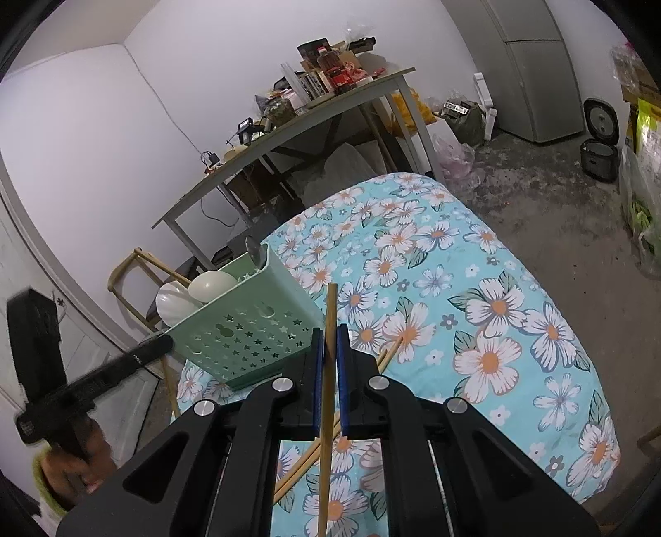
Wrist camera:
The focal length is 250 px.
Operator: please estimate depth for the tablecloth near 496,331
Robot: 204 mm
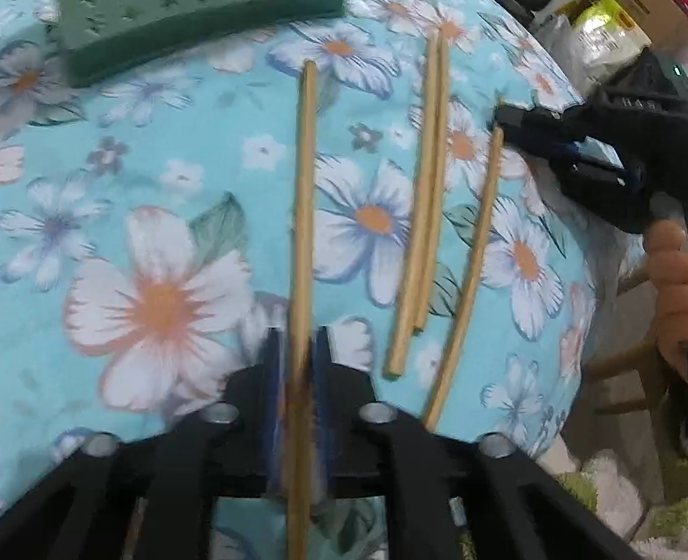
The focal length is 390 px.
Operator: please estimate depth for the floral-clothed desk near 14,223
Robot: 106 mm
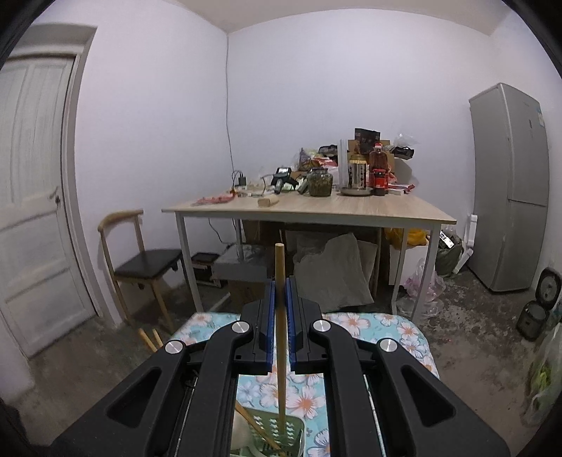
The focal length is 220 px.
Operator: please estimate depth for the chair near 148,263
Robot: 1092 mm
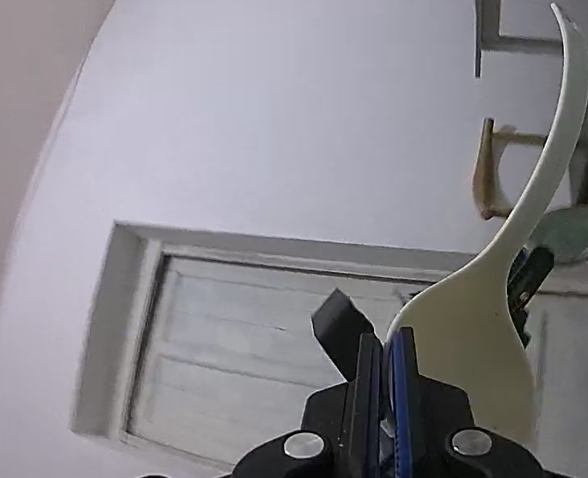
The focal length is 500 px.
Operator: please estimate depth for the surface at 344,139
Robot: 1746 mm
